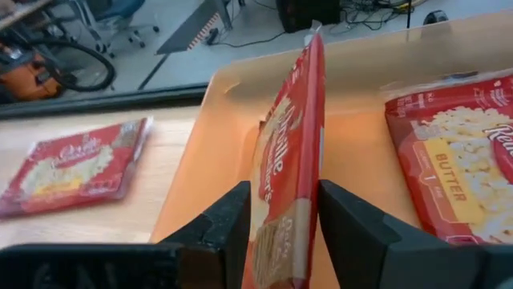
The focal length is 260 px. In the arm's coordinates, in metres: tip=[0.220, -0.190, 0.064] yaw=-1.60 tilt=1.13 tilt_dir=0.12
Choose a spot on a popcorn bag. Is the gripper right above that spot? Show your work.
Popcorn bag: at (292, 160)
Spot straight below the gripper: (282, 190)
Offset right in the picture ≈ 0.007 m
Offset up in the picture ≈ 0.010 m
Picture right, in the arm's axes = (cos(yaw), sin(yaw)) = (cos(-1.60), sin(-1.60)) = (-0.029, -1.000)
Picture up, in the arm's axes = (-sin(yaw), cos(yaw)) = (1.000, -0.029)
Move = offset right × picture right + offset up × picture up = 0.007 × (-0.029, -1.000) + 0.010 × (1.000, -0.029) = (0.010, -0.007) m
New position = tip + move = (0.220, -0.190) + (0.010, -0.007) = (0.230, -0.197) m
Distance to move = √(0.010² + (-0.007)²) = 0.012 m
Lined up (within 0.02 m)? 0.012 < 0.02, so yes
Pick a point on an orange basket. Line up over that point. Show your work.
Orange basket: at (365, 137)
Spot straight below the gripper: (282, 190)
Offset right in the picture ≈ 0.056 m
Offset up in the picture ≈ 0.088 m
Picture right, in the arm's axes = (cos(yaw), sin(yaw)) = (cos(-1.60), sin(-1.60)) = (-0.029, -1.000)
Picture up, in the arm's axes = (-sin(yaw), cos(yaw)) = (1.000, -0.029)
Move = offset right × picture right + offset up × picture up = 0.056 × (-0.029, -1.000) + 0.088 × (1.000, -0.029) = (0.086, -0.059) m
New position = tip + move = (0.220, -0.190) + (0.086, -0.059) = (0.306, -0.249) m
Distance to move = √(0.086² + (-0.059)²) = 0.104 m
Lined up before moving (within 0.02 m)? 0.104 ≥ 0.02, so no
